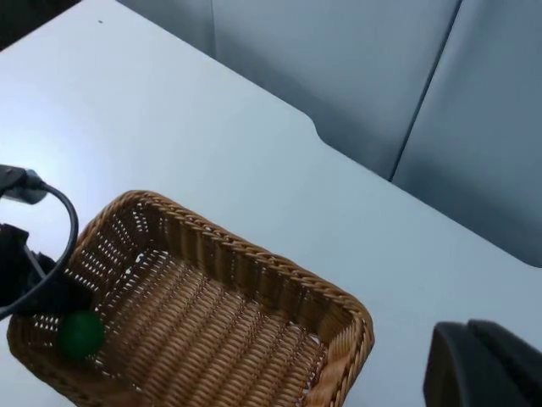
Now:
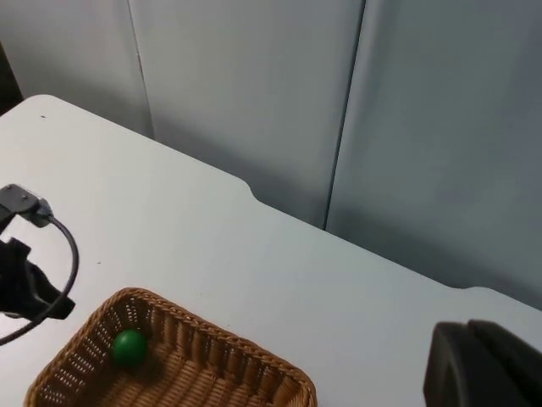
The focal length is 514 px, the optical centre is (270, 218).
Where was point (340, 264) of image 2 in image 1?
[407, 224]
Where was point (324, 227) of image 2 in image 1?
[391, 178]
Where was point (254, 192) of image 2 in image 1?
[318, 129]
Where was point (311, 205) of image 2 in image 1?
[380, 152]
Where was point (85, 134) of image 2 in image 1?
[143, 45]
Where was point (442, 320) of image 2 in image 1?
[516, 301]
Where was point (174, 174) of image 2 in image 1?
[234, 100]
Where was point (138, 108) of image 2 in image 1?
[201, 21]
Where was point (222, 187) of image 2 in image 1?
[284, 121]
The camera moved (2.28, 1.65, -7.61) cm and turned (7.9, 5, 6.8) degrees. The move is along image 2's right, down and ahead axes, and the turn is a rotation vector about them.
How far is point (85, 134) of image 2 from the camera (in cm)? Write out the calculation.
In image 1: (143, 45)
Lens distortion: small
Corrected for the turn = (143, 45) rotated by (-7.9, -5, -6.8) degrees = (84, 136)
Parallax in y = 136 - 134 = 2 px, too small to triangulate
Depth ≈ 97.0 cm
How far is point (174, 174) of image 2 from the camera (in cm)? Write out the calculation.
In image 1: (234, 100)
Lens distortion: small
Corrected for the turn = (234, 100) rotated by (-7.9, -5, -6.8) degrees = (180, 179)
Parallax in x = 180 - 174 = 6 px, too small to triangulate
Depth ≈ 91.3 cm
